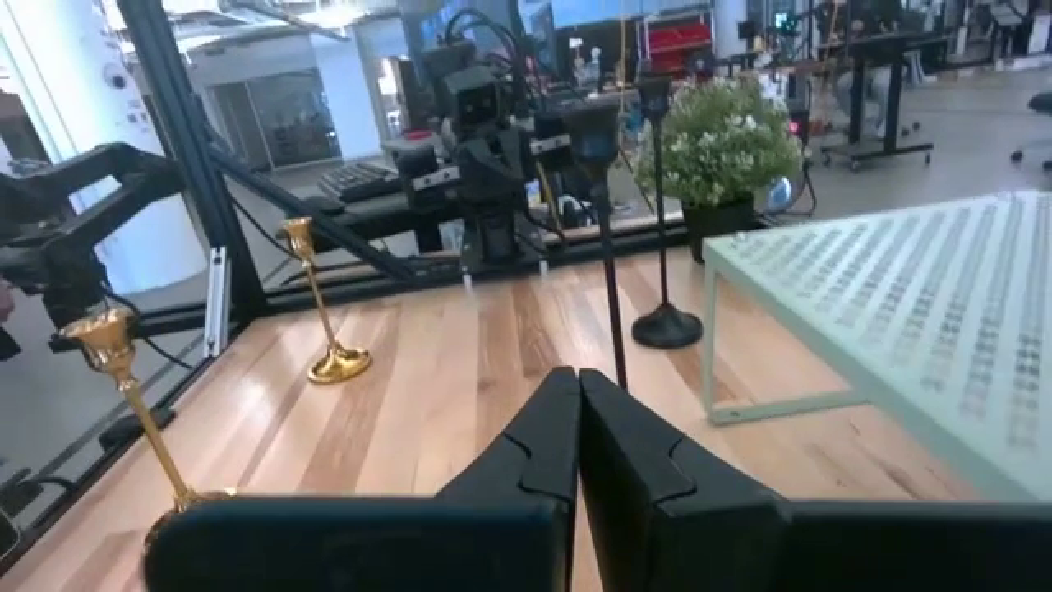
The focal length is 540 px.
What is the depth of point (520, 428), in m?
0.08
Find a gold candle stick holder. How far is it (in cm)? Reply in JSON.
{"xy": [101, 331], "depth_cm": 29.6}
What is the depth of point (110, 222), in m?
0.70
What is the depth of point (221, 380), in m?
0.57
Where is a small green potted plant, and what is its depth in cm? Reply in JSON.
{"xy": [732, 147], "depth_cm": 56.0}
